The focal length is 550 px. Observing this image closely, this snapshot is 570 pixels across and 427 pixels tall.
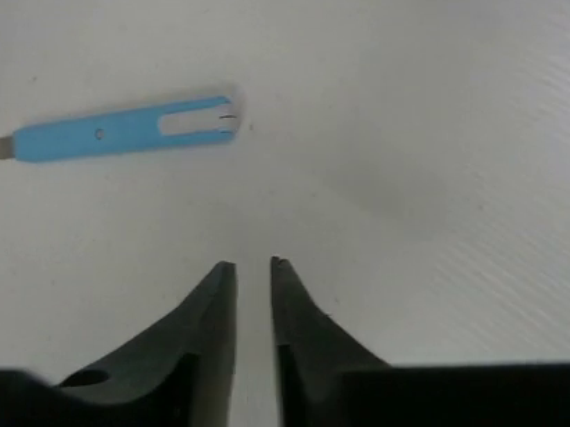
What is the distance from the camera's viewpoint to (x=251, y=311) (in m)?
0.241

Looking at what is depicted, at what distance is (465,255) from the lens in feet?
0.682

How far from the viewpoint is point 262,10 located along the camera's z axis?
0.743 feet

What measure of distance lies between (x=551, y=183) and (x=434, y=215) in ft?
0.137

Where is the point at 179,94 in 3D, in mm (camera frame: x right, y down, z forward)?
(-47, -53, 244)

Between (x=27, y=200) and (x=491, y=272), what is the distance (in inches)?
8.89

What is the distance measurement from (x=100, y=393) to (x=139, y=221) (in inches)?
8.87

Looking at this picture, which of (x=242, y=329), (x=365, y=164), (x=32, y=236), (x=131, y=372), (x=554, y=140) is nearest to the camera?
(x=131, y=372)

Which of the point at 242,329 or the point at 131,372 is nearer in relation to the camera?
the point at 131,372

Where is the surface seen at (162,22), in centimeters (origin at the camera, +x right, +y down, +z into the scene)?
(-5.5, -8.6, 24.3)

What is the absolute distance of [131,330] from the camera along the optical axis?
26.5 centimetres

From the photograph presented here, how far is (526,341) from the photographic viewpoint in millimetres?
203

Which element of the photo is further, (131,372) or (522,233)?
(522,233)

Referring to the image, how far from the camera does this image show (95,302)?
10.68 inches

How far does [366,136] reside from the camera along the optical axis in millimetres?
217

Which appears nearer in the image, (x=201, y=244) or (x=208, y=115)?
(x=208, y=115)

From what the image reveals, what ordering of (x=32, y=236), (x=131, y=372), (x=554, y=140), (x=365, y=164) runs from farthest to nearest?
(x=32, y=236), (x=365, y=164), (x=554, y=140), (x=131, y=372)

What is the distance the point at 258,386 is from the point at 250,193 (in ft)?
0.280

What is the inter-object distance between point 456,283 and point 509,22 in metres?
0.097

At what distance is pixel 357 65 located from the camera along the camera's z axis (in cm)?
21.5

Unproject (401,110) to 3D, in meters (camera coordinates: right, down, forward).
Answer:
(0.045, -0.040, 0.211)

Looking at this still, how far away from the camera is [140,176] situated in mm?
255

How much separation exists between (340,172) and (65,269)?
0.496 feet
